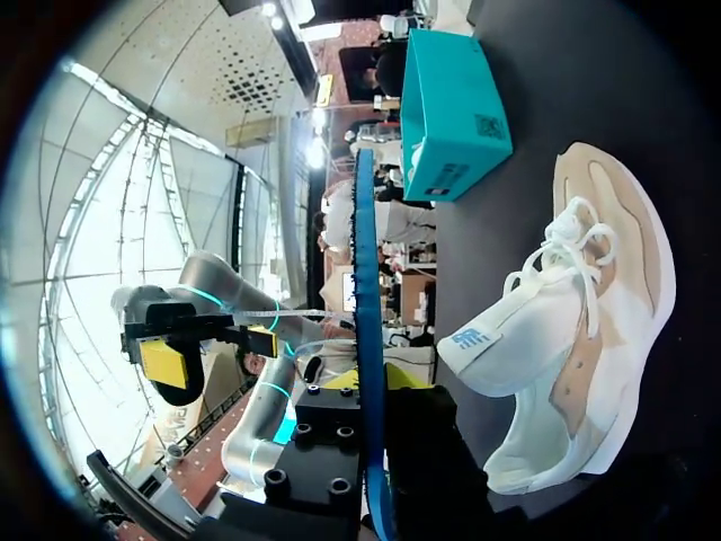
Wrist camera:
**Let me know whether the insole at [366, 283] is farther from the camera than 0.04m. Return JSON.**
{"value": true}

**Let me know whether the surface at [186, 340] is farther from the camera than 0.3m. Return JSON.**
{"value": false}

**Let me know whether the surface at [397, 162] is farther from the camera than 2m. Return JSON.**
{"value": true}

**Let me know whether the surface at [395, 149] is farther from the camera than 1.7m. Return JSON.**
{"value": true}

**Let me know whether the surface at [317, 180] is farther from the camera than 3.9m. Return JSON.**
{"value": true}

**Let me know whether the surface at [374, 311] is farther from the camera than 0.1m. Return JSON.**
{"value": false}

